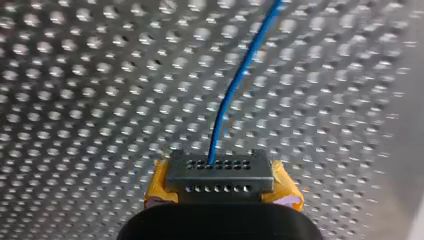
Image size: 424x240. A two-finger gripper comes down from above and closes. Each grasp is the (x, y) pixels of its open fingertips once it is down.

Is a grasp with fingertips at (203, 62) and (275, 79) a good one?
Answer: No

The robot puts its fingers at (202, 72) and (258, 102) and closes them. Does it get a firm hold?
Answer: Yes

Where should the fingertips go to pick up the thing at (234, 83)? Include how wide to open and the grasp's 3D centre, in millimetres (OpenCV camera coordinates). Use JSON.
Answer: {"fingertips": [[209, 79], [251, 95]], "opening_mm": 35, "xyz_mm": [14, -32, 232]}

